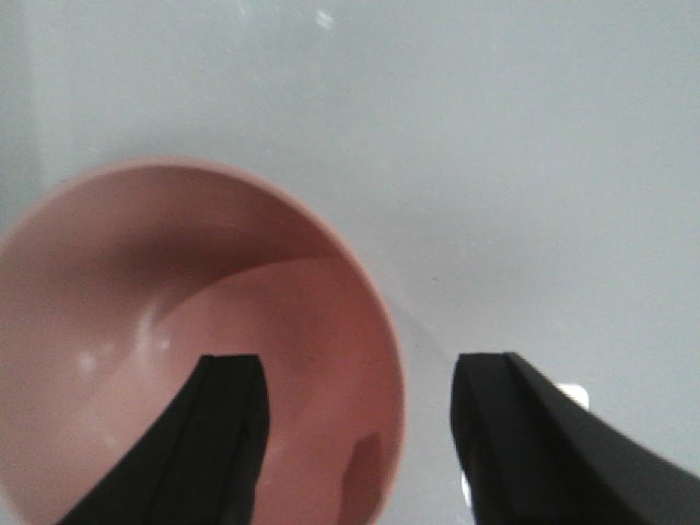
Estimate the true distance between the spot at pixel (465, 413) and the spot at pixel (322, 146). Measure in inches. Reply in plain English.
Taking depth into account, the spot at pixel (465, 413) and the spot at pixel (322, 146) are 5.2 in apart.
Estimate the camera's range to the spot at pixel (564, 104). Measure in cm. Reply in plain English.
The range from the camera to the spot at pixel (564, 104) is 19.6 cm.
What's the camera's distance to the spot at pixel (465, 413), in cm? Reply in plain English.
Seen from the camera, the spot at pixel (465, 413) lies at a depth of 10.1 cm.
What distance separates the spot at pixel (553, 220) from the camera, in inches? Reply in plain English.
The z-distance from the camera to the spot at pixel (553, 220) is 7.8 in.
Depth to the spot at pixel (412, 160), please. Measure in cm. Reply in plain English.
From the lens, the spot at pixel (412, 160) is about 20.3 cm away.
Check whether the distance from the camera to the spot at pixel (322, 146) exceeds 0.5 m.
No.
